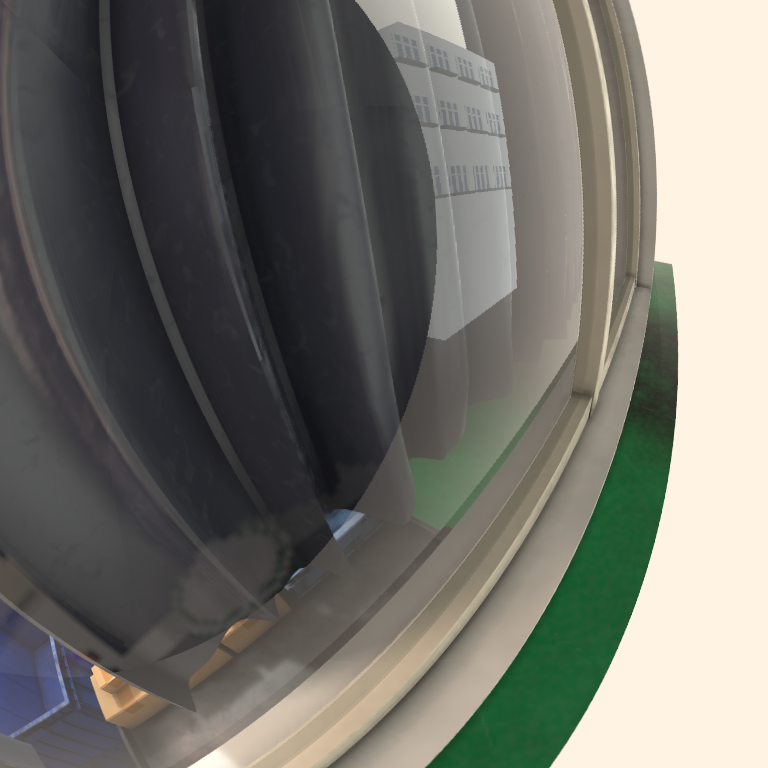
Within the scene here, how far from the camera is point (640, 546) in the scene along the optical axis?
1.333 m

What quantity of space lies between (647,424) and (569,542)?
7.243 ft

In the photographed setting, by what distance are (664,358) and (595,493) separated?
3.139 metres

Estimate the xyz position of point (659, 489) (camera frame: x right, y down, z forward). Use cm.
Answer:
(161.3, 61.8, 157.1)

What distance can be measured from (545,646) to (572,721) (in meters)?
0.374

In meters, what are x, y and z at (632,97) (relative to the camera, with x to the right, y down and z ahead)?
(1.046, -1.206, 0.872)

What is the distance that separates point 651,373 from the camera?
8.184 ft

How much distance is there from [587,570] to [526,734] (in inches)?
32.32

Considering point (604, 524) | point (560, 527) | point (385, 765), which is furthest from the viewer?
point (604, 524)

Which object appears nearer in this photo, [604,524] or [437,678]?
[437,678]

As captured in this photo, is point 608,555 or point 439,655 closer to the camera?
point 439,655

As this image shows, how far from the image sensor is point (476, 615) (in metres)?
0.414

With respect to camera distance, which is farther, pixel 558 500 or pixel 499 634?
pixel 558 500

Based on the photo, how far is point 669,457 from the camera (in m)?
1.733

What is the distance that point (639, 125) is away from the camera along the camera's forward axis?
96.3cm

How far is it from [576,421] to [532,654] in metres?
1.154

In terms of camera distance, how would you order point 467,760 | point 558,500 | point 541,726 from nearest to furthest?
point 558,500 → point 467,760 → point 541,726

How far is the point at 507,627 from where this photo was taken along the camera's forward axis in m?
0.387

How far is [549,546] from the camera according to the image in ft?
1.581

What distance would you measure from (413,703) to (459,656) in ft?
0.294

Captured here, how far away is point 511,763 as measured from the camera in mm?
687

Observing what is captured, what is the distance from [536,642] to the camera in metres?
1.113

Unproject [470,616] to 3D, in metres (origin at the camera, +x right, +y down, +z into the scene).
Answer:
(0.119, 0.321, 0.406)
